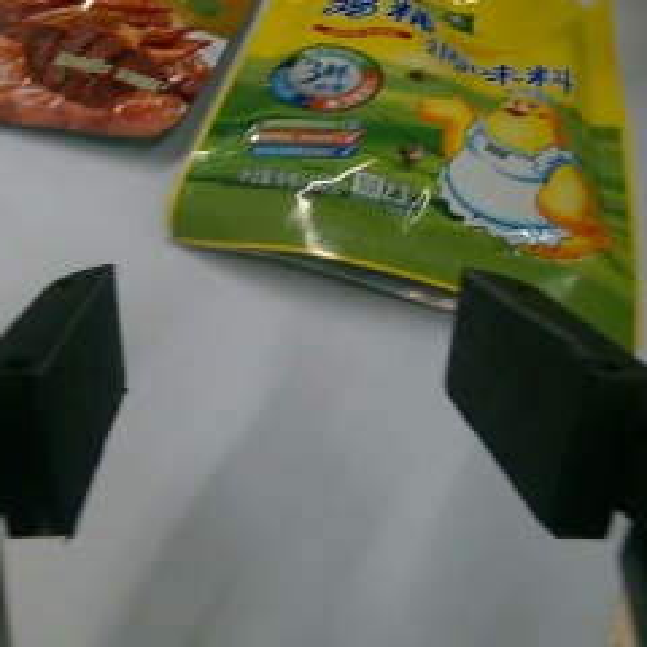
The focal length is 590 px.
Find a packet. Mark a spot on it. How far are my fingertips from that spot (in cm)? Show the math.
Where the fingertips would meet: at (301, 357), depth ≈ 11.2 cm
Packet: at (413, 152), depth ≈ 18.8 cm
Forward = object depth - fingertip depth = 18.8 - 11.2 = 7.6 cm
Right of the fingertips ≈ 4.4 cm
Down from the fingertips ≈ -6.2 cm
Total distance = sqrt(forward^2 + right^2 + down^2) = sqrt(7.6^2 + 4.4^2 + (-6.2)^2) = 10.7 cm
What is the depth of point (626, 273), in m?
0.18
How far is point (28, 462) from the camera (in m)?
0.08
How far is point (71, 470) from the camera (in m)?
0.08
